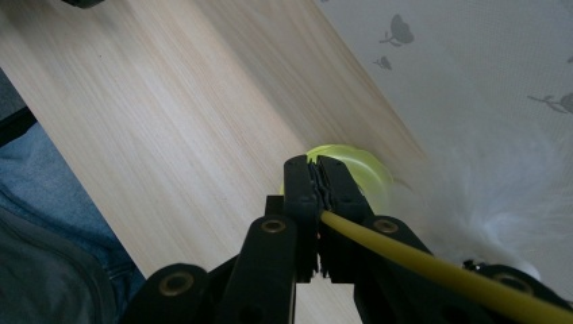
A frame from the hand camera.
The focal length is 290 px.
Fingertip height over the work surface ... 15.3 cm
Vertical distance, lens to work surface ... 26.6 cm
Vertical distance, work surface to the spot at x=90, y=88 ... 0.0 cm
